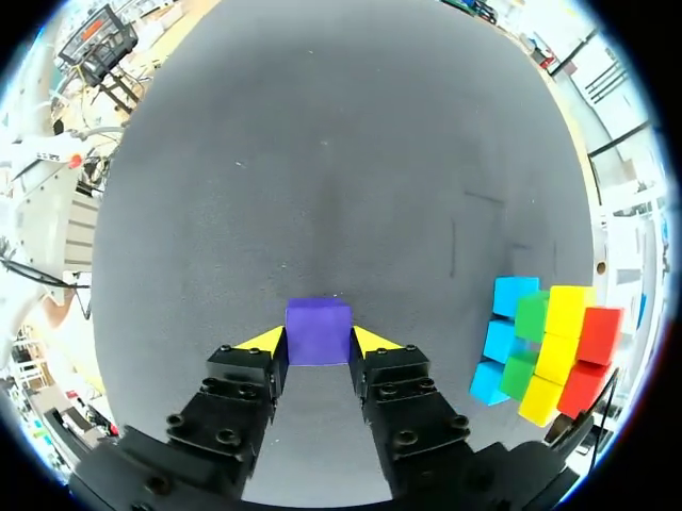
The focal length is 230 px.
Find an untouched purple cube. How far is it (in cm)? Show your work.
Pixel: (318, 324)
Opposite edges: (287, 331), (350, 331)
Size in pixels = 350 - 287 = 63 px
Actual size ≈ 3.0 cm
Depth = focal length * actual size / size in pixels = 230 * 3.0 / 63 = 11.0 cm
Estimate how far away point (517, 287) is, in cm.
12.1
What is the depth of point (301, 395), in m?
0.133
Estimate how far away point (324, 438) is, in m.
0.130
